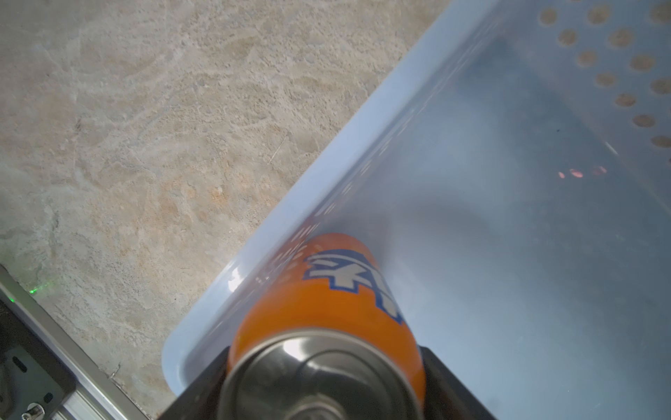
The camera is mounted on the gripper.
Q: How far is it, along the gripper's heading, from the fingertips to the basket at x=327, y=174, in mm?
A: 22
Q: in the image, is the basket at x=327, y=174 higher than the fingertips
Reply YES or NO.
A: YES
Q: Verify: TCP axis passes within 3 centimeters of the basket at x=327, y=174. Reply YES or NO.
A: NO
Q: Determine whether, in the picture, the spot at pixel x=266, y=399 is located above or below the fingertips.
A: below
